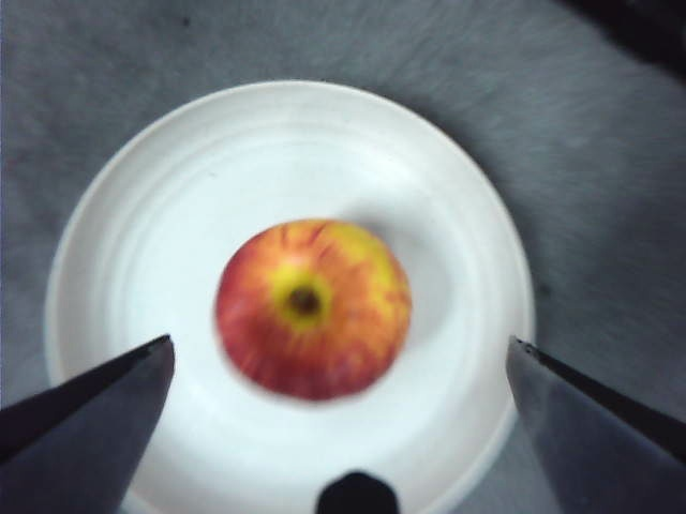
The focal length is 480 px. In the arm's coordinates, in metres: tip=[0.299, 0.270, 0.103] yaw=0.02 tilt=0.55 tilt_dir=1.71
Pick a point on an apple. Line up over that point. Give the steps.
Apple: at (312, 308)
Where the gripper would land: (354, 347)
Offset right in the picture: about -0.013 m
Offset up in the picture: about 0.011 m
Picture right, in the arm's axes = (cos(yaw), sin(yaw)) = (cos(0.02), sin(0.02)) = (1.000, 0.020)
Picture up, in the arm's axes = (-sin(yaw), cos(yaw)) = (-0.020, 1.000)
Move = offset right * picture right + offset up * picture up = -0.013 * (1.000, 0.020) + 0.011 * (-0.020, 1.000) = (-0.013, 0.011) m
Target = tip + move = (0.299, 0.270) + (-0.013, 0.011) = (0.286, 0.281) m
Length of the move = sqrt((-0.013)^2 + 0.011^2) = 0.017 m
Lined up before the move (within 0.02 m)? 0.017 < 0.02, so yes
